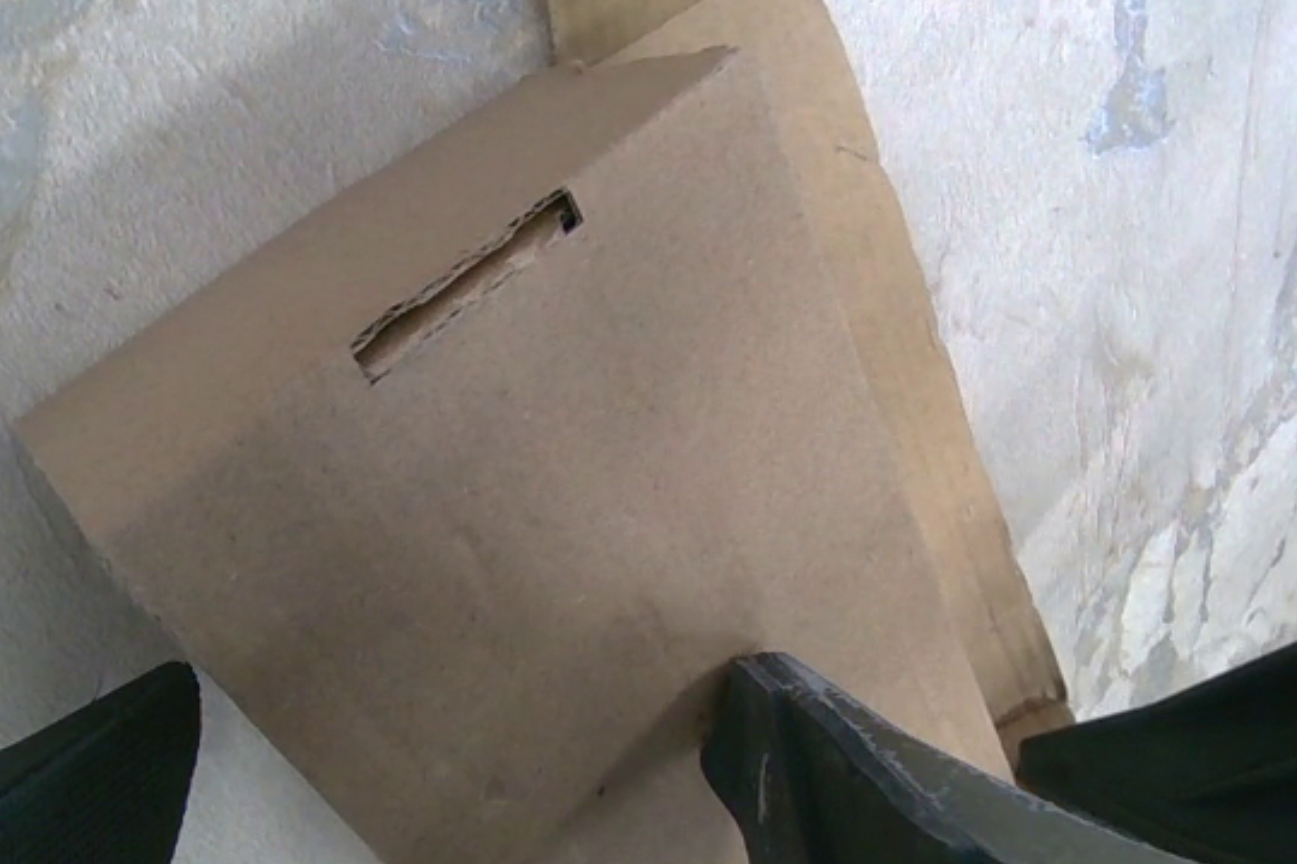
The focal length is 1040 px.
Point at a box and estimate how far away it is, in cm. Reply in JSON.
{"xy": [475, 470], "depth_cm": 11.1}
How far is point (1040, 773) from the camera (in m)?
0.215
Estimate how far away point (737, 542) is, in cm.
13.5
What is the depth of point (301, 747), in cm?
10.8
